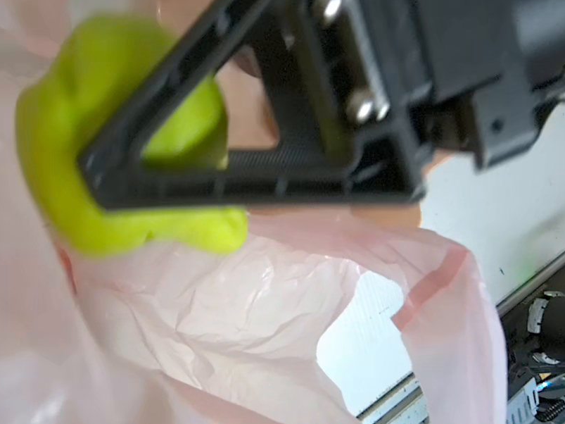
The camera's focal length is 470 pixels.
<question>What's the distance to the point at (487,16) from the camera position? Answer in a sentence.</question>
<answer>Along the camera's viewing axis, the point at (487,16) is 0.118 meters out.</answer>
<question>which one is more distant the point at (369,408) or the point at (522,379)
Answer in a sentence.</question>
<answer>Between the point at (369,408) and the point at (522,379), the greater distance from the camera belongs to the point at (522,379).</answer>
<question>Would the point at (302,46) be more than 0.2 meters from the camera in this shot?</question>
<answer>no</answer>
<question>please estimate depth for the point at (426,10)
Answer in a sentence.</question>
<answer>The camera is separated from the point at (426,10) by 0.115 meters.</answer>
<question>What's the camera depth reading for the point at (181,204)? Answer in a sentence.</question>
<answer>The point at (181,204) appears at a camera distance of 0.127 meters.</answer>
